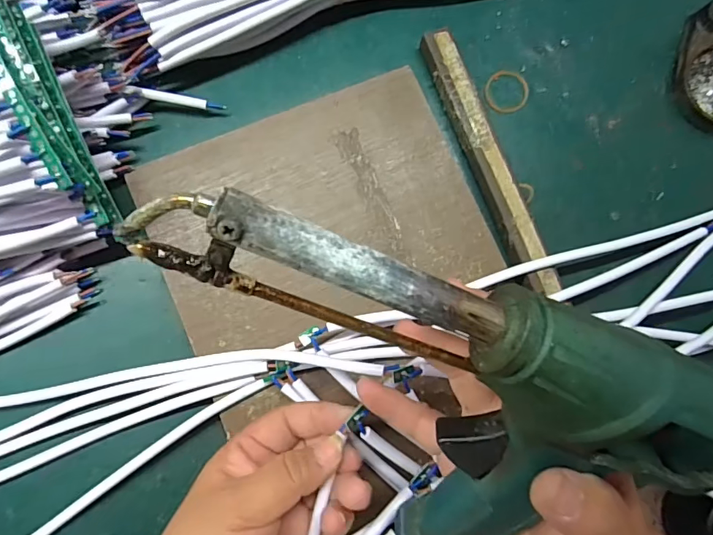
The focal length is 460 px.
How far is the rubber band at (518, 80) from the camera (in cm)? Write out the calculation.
Edges: (483, 92), (529, 92)
Real size ≈ 3.3 cm
Apparent size = 529 − 483 = 46 px
Depth = focal length × real size / apparent size = 460 × 3.3 / 46 = 33.0 cm
